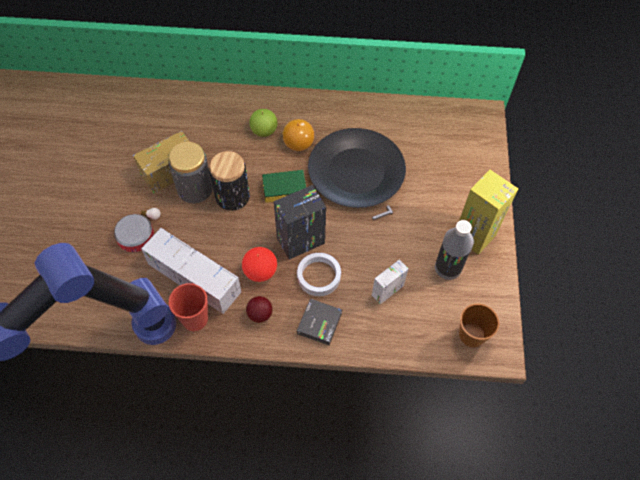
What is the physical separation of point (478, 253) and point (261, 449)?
0.957 m

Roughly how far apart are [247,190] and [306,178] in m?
0.158

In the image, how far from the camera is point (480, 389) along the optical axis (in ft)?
7.075

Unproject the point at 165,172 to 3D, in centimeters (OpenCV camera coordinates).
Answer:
(-36.0, -15.7, 158.5)

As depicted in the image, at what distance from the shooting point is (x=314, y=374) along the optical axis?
2175 millimetres

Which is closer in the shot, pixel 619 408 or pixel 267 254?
pixel 267 254

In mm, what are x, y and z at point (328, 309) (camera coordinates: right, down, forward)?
(18, 148, 1451)

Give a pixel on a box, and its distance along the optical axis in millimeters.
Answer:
(192, 269), 1438 millimeters

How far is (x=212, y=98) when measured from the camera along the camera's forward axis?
176.7 cm

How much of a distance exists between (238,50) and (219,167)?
36.6 cm

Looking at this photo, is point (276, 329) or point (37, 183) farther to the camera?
point (37, 183)

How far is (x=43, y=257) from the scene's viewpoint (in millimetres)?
1095

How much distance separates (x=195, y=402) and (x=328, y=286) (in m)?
0.868

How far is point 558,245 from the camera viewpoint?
95.27 inches

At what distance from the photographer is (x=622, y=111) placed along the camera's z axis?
2730 millimetres

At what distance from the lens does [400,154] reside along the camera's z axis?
165.9 cm

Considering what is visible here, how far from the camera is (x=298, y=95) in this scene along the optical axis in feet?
5.824

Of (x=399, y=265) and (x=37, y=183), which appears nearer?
(x=399, y=265)
